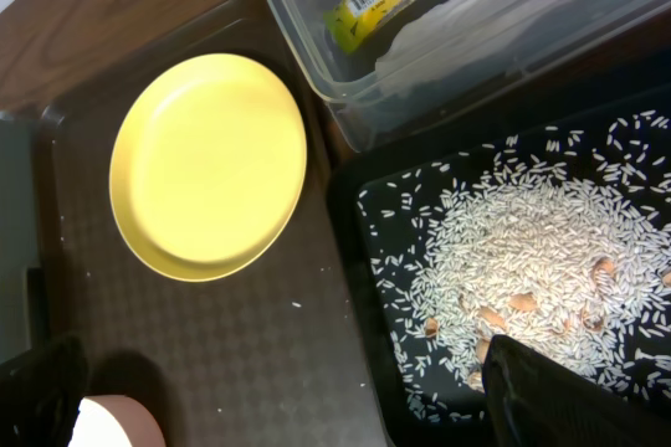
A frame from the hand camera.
The sideways and vertical offset from the gripper's axis to the black tray at <486, 126> is 13.1 cm right and 2.0 cm up.
To be level with the black tray at <486, 126>, the gripper must still advance 18.8 cm.
Compared with the fingertips, the yellow plate at <206, 169> sits off to the side by 6.2 cm left.
